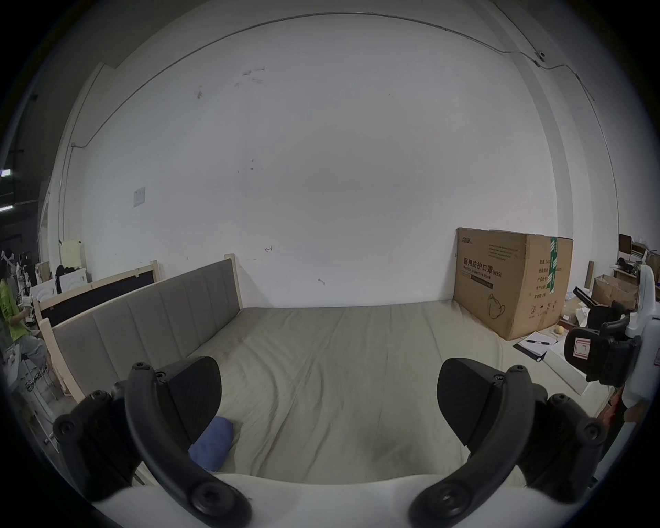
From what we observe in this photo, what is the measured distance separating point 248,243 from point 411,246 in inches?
41.60

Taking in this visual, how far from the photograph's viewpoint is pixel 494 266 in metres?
0.764

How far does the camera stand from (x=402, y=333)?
0.847m

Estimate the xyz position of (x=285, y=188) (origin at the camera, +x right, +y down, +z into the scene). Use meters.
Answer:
(-0.278, -0.473, 1.139)

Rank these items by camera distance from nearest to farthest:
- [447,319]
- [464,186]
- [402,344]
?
[402,344], [447,319], [464,186]

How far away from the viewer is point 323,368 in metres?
0.654

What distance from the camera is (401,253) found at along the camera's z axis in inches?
46.04

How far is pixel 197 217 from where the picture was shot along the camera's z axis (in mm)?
1203

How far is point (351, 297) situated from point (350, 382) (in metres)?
0.696

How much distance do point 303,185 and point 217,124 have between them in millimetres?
893

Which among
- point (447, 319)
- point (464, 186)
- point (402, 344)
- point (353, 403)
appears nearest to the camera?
point (353, 403)

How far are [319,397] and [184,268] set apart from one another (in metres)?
1.428

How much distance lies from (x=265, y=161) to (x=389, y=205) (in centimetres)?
83.7

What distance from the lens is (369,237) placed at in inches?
45.83

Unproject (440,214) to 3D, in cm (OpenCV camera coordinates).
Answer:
(70.3, -32.1, 110.0)

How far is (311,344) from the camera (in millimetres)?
811

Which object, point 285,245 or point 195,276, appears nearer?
point 195,276

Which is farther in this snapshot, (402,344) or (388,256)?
(388,256)

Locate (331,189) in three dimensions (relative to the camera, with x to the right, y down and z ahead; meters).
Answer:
(0.008, -0.452, 1.124)

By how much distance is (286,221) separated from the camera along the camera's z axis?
117.6 centimetres

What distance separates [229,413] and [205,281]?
0.691 m

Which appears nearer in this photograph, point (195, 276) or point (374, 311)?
point (195, 276)

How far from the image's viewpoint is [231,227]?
3.948ft
